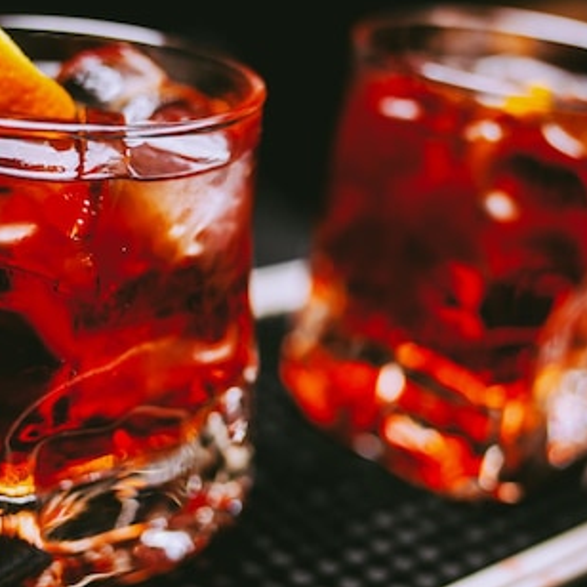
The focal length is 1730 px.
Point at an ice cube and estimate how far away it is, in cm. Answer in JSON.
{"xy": [115, 80], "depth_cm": 33.8}
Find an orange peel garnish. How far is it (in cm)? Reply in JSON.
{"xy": [4, 71], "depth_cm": 31.7}
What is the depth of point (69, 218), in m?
0.307
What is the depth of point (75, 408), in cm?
31.7
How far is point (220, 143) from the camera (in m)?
0.324
